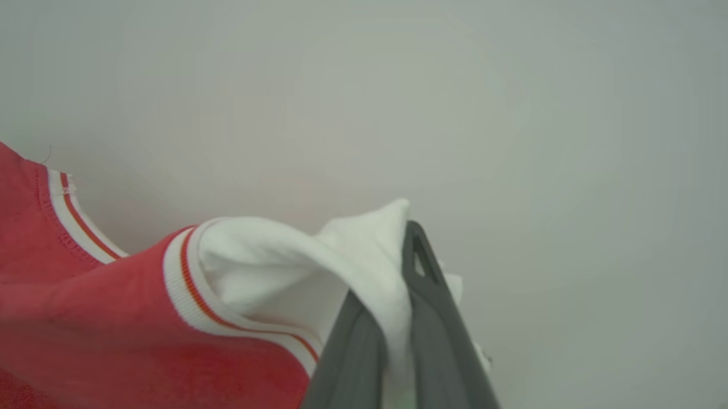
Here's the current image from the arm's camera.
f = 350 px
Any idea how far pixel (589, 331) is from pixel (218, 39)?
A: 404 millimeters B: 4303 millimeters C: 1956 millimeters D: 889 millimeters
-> A
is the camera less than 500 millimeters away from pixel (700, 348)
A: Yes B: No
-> A
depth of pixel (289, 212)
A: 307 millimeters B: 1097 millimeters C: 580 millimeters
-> A
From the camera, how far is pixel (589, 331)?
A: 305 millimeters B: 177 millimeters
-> A
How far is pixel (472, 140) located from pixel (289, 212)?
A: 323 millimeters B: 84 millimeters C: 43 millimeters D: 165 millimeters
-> D
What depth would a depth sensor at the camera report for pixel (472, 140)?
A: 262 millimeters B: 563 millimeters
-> A
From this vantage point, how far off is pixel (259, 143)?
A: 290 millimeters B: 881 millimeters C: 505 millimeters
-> A
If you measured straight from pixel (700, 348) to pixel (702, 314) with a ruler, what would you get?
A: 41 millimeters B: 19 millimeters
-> A
